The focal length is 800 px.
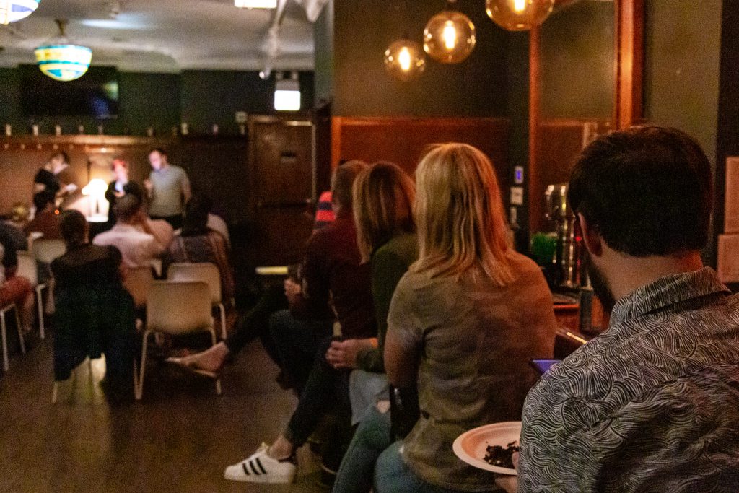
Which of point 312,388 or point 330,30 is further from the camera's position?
point 330,30

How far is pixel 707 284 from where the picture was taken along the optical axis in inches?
40.6

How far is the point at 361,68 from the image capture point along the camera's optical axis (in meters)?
6.40

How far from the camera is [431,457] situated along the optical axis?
208 centimetres

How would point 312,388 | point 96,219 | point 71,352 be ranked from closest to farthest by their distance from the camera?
point 312,388
point 71,352
point 96,219

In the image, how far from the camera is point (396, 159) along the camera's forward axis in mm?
6484

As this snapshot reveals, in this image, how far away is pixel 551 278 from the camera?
3.79 meters

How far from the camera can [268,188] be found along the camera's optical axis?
9.25 meters

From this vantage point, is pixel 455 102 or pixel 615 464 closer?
pixel 615 464

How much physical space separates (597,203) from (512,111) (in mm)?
5510

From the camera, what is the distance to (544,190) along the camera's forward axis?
5.66m

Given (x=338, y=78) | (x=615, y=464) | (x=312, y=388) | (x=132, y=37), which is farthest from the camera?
(x=132, y=37)

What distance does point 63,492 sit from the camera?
3.73 m

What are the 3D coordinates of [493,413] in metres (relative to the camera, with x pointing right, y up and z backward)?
(0.33, -0.44, -2.10)

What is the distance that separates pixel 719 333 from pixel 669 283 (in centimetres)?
9

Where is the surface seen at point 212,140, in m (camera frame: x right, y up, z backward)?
(-2.30, 1.56, -11.73)

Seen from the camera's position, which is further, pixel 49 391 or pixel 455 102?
pixel 455 102

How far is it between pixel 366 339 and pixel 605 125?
6.49ft

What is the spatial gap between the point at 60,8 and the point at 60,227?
3720 mm

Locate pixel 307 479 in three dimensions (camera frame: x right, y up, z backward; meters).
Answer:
(-0.30, -1.12, -3.85)

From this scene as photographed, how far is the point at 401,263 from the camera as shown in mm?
2645

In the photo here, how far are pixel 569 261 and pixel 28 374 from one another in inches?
164

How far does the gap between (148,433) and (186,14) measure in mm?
4881
